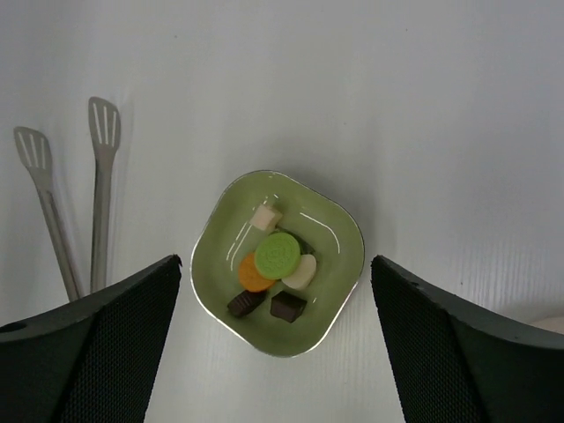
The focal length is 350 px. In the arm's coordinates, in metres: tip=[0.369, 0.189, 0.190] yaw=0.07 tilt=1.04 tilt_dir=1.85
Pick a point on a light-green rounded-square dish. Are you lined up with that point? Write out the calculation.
Light-green rounded-square dish: at (314, 218)
Where the gripper would land, going straight down: (338, 261)
Gap right in the image ~ -0.021 m
Gap up in the image ~ 0.039 m
Image right, in the arm's axes = (cos(yaw), sin(yaw)) = (cos(0.07), sin(0.07)) = (0.998, 0.070)
Image up, in the arm's axes = (-sin(yaw), cos(yaw)) = (-0.070, 0.998)
Move = gap right * image right + gap up * image up = -0.021 * (0.998, 0.070) + 0.039 * (-0.070, 0.998) = (-0.024, 0.037) m
New position = tip + move = (0.369, 0.189) + (-0.024, 0.037) = (0.345, 0.226) m
Length of the move = sqrt((-0.024)**2 + 0.037**2) = 0.044 m
Lined up (within 0.02 m)? 0.044 >= 0.02, so no
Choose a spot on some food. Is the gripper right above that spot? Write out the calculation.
Food: at (298, 281)
Where the gripper would land, going straight down: (338, 261)
Gap right in the image ~ -0.032 m
Gap up in the image ~ -0.018 m
Image right, in the arm's axes = (cos(yaw), sin(yaw)) = (cos(0.07), sin(0.07)) = (0.998, 0.070)
Image up, in the arm's axes = (-sin(yaw), cos(yaw)) = (-0.070, 0.998)
Move = gap right * image right + gap up * image up = -0.032 * (0.998, 0.070) + (-0.018) * (-0.070, 0.998) = (-0.031, -0.020) m
New position = tip + move = (0.369, 0.189) + (-0.031, -0.020) = (0.338, 0.169) m
Length of the move = sqrt((-0.031)**2 + (-0.020)**2) = 0.037 m
Lined up (within 0.02 m)? 0.037 >= 0.02, so no
